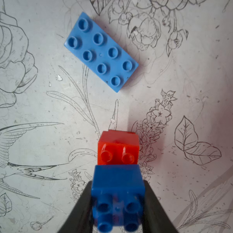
Q: Euclidean distance, fingertips → the short blue brick near [117, 181]?
A: about 1.8 centimetres
